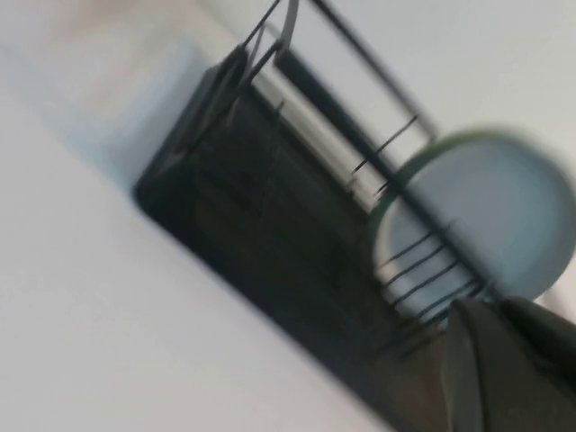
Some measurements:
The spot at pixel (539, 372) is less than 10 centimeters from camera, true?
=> yes
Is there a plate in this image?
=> yes
